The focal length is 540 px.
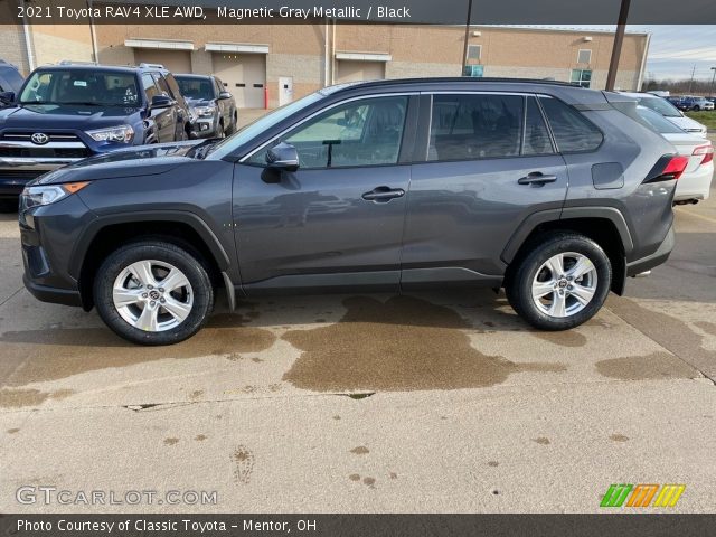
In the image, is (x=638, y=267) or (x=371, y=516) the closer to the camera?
(x=371, y=516)

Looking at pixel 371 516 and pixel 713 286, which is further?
pixel 713 286

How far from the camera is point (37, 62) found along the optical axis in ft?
87.0

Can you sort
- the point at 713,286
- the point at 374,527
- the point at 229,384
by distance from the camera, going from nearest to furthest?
the point at 374,527 < the point at 229,384 < the point at 713,286

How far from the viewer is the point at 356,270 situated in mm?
3838

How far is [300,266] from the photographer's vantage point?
377 centimetres

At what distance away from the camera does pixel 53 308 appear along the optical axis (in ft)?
14.7

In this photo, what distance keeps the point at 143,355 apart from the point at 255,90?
35334 millimetres

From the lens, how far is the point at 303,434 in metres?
2.90

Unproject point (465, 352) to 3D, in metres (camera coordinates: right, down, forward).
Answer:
(0.77, 0.60, 3.85)

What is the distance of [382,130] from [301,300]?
1718 mm

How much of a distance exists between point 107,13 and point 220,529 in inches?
1540

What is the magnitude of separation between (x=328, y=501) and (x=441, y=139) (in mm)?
2502

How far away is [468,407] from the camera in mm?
3174

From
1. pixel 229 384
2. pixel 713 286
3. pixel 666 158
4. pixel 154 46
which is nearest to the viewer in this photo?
pixel 229 384

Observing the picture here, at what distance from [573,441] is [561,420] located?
0.19 m

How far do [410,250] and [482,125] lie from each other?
104cm

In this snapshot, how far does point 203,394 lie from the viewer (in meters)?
3.26

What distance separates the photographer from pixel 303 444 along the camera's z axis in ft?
9.26

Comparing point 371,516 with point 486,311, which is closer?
point 371,516

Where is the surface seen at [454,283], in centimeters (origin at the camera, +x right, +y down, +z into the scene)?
(72, 11, 400)

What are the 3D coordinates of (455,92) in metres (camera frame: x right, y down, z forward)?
(0.70, -1.26, 3.86)

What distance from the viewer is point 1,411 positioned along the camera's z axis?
10.1 feet
